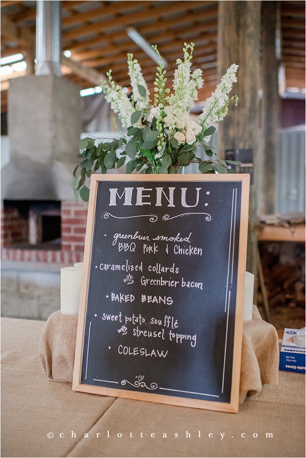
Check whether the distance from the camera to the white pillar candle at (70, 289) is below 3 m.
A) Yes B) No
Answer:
A) Yes
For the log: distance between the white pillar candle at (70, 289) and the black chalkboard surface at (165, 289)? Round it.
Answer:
0.3 m
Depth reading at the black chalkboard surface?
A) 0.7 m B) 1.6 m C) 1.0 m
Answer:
B) 1.6 m
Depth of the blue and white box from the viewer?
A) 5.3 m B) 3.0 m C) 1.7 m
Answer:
C) 1.7 m
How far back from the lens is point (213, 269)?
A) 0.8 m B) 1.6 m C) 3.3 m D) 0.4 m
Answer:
B) 1.6 m
